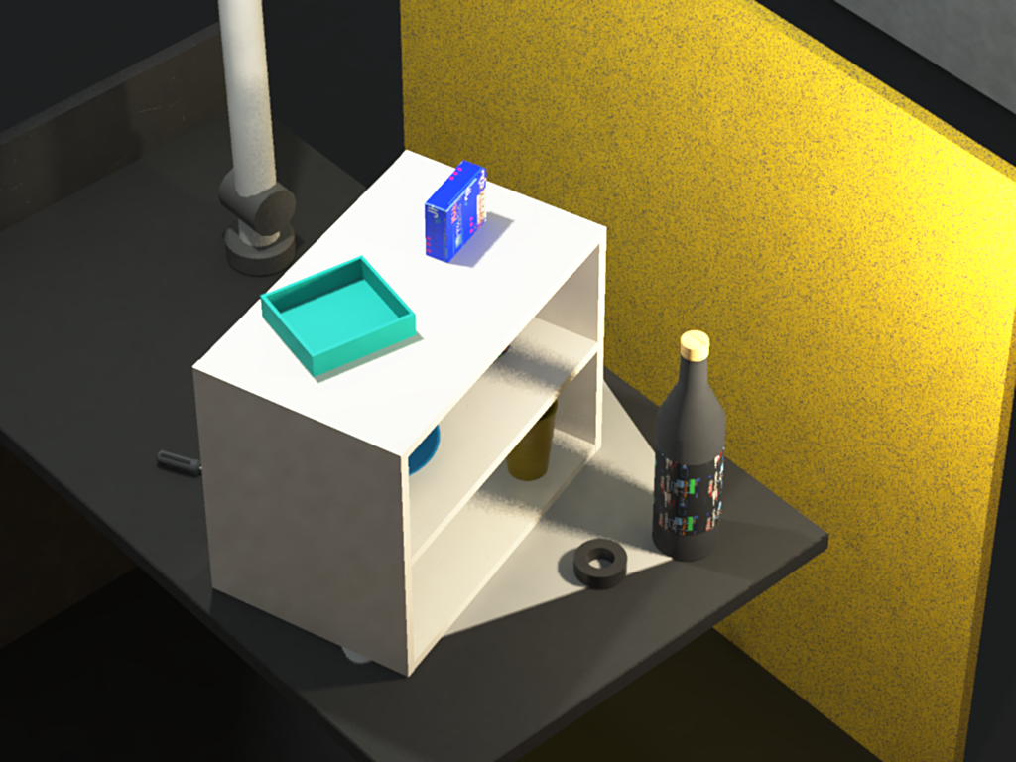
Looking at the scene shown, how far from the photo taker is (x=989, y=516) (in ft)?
13.33

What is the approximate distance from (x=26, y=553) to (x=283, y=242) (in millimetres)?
704

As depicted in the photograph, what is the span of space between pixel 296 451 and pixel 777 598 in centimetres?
116.3

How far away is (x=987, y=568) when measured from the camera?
4134 mm

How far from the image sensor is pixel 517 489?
3.86 metres

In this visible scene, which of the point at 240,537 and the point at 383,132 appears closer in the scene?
the point at 240,537

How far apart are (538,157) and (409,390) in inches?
39.55

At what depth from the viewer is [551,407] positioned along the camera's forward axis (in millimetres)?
3837

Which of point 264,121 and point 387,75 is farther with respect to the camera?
point 387,75

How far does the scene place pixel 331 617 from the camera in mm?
3676

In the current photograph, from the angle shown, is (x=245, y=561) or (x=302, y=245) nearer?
(x=245, y=561)

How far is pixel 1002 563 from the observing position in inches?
187.61

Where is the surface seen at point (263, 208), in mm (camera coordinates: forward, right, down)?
(4081, -296, -208)

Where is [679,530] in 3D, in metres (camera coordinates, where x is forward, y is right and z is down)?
(3.762, 0.191, 0.167)

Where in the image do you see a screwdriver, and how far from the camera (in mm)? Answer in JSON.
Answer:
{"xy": [179, 461], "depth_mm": 3892}

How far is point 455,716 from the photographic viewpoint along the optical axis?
3.63 m

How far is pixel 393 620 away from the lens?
361.8 centimetres

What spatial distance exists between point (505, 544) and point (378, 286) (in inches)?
14.55
